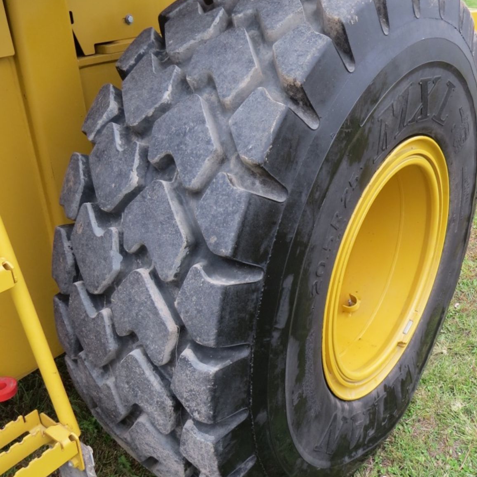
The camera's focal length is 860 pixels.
the wheel hub located at (384, 267) depth (from camera) - 2.22 m
the surface at (247, 428) depth (from camera) - 1.57 m
the surface at (449, 449) depth (from camera) - 2.19 m
